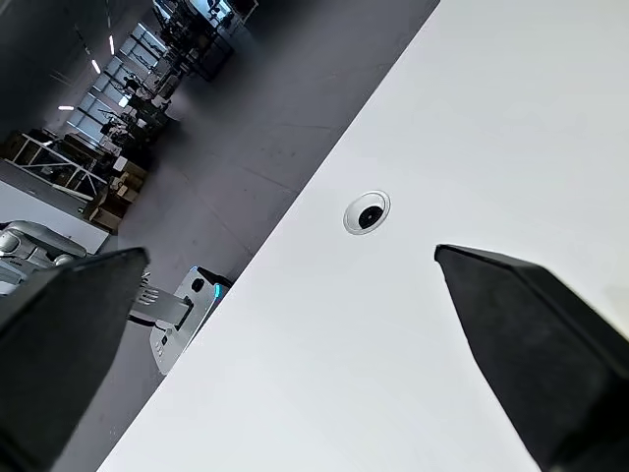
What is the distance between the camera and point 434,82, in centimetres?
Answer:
~41.9cm.
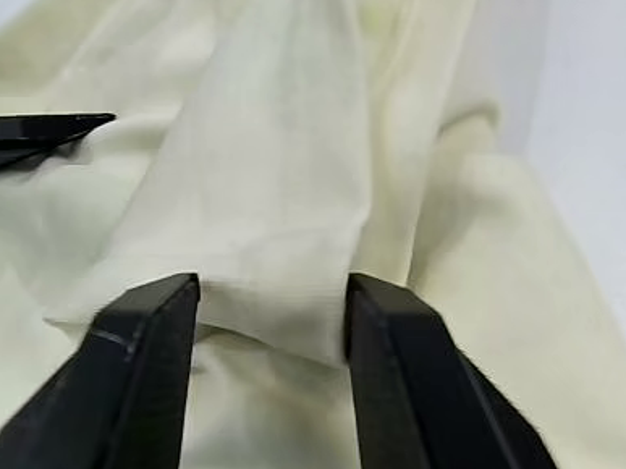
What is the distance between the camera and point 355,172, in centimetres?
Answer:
~10.2cm.
